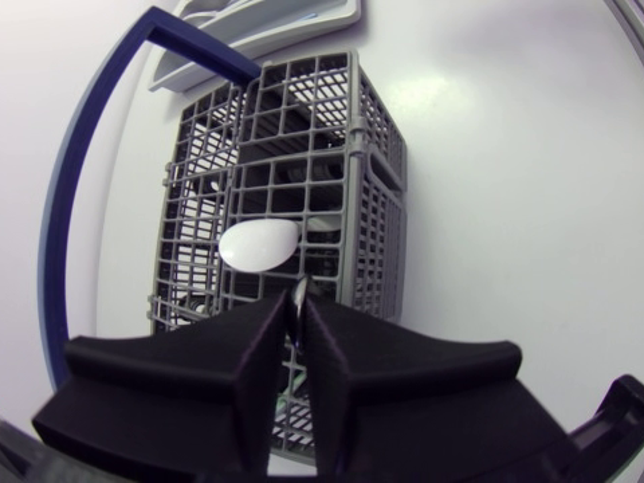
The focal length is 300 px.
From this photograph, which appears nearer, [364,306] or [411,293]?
[364,306]

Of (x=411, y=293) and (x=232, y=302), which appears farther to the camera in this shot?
(x=411, y=293)

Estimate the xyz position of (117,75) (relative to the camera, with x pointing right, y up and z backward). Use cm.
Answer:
(-8.2, 6.6, -8.9)

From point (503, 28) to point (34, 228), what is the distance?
2.537ft

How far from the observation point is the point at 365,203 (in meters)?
0.152

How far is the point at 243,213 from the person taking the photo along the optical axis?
0.510 ft

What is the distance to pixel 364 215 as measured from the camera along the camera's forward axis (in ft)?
0.496

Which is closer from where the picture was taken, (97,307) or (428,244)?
(428,244)

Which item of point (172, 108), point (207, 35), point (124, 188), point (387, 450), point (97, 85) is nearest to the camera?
point (387, 450)

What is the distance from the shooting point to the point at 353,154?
13.3 cm

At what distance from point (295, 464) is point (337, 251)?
0.253 m

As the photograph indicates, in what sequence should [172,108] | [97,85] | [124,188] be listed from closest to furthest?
[97,85], [172,108], [124,188]

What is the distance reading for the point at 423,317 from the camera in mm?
221

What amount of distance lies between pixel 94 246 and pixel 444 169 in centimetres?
64.7

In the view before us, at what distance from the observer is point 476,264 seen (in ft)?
0.678

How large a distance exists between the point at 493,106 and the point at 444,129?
0.163 ft

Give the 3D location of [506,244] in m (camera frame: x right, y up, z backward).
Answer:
(0.138, -0.005, -0.197)

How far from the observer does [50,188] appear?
76 mm

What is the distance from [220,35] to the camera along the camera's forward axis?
0.370m

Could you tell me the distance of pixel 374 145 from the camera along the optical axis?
165 mm

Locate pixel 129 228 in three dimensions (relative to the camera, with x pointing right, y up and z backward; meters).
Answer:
(-0.333, 0.017, -0.453)

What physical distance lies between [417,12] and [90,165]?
0.655m

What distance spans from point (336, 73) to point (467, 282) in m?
0.169
